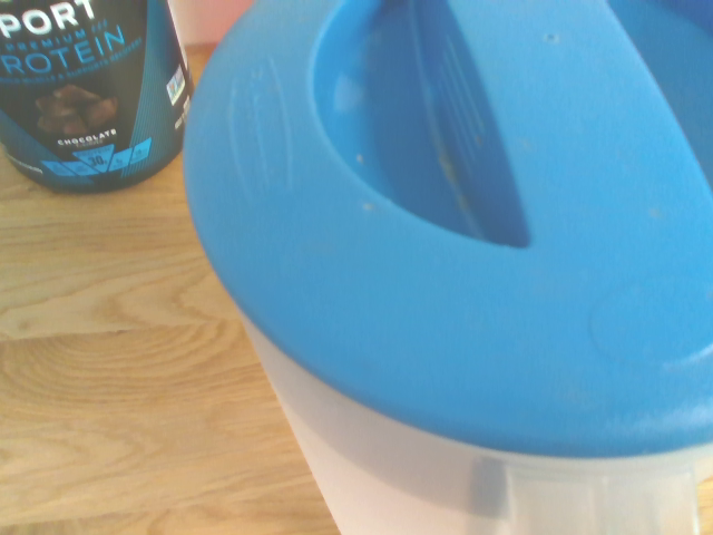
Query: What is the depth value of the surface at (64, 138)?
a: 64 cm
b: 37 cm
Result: b
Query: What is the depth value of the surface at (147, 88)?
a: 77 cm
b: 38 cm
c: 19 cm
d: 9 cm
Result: b
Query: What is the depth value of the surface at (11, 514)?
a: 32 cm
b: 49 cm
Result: a
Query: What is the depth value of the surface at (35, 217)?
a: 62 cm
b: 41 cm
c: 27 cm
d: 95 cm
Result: b
